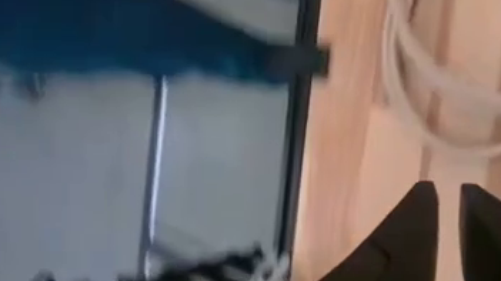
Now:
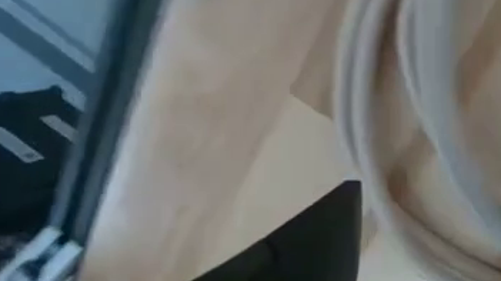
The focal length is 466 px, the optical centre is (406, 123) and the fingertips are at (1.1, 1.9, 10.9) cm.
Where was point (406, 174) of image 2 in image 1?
[435, 115]
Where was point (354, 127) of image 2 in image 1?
[404, 106]
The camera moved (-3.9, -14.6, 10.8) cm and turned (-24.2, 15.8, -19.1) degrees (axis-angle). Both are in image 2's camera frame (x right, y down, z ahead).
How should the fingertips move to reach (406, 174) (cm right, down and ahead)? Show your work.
Same point in image 1: (435, 115)
Lens distortion: small
Corrected for the turn = (435, 115) rotated by (24.2, -15.8, 19.1) degrees = (339, -107)
Disparity in y = -107 − 174 = -281 px
Pixels from centre = -107 − 123 = -230 px
Depth = (focal length × move down − pixels from centre × move ahead) / disparity = (466 × (-14.6) − (-230) × 10.8) / (-281) = (-6803.6 − (-2484)) / (-281) = -4319.6 / (-281) = 15.4 cm
Right of the camera = (x − centre x) × depth / focal length = (406 − 406) × 15.4 / 466 = 0.0 cm
Down from the camera = (y − centre y) × depth / focal length = (174 − 123) × 15.4 / 466 = 1.7 cm
From the fingertips = (right, down, depth) − fingertips = (0.0, 1.7, 15.4) − (1.1, 1.9, 10.9) = (-1.1, -0.2, 4.5) cm
Between the fingers? no
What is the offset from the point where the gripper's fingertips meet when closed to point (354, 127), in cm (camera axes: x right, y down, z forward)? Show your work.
Same point in image 1: (404, 106)
Lens distortion: small
Corrected for the turn = (404, 106) rotated by (24.2, -15.8, 19.1) degrees = (308, -133)
Disparity in y = -133 − 127 = -260 px
Pixels from centre = -133 − 123 = -256 px
Depth = (focal length × move down − pixels from centre × move ahead) / disparity = (466 × (-14.6) − (-256) × 10.8) / (-260) = (-6803.6 − (-2764.8)) / (-260) = -4038.8 / (-260) = 15.5 cm
Right of the camera = (x − centre x) × depth / focal length = (354 − 406) × 15.5 / 466 = -1.7 cm
Down from the camera = (y − centre y) × depth / focal length = (127 − 123) × 15.5 / 466 = 0.1 cm
From the fingertips = (right, down, depth) − fingertips = (-1.7, 0.1, 15.5) − (1.1, 1.9, 10.9) = (-2.8, -1.8, 4.6) cm
Between the fingers? no
